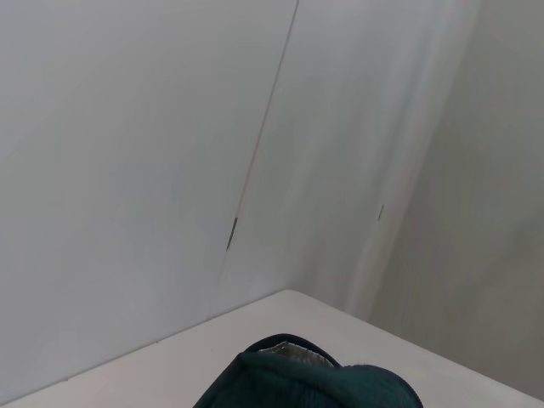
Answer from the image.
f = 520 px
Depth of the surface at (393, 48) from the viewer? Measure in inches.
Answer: 38.1 in.
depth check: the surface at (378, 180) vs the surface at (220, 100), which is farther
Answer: The surface at (378, 180).
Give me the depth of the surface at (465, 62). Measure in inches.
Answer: 64.0 in.
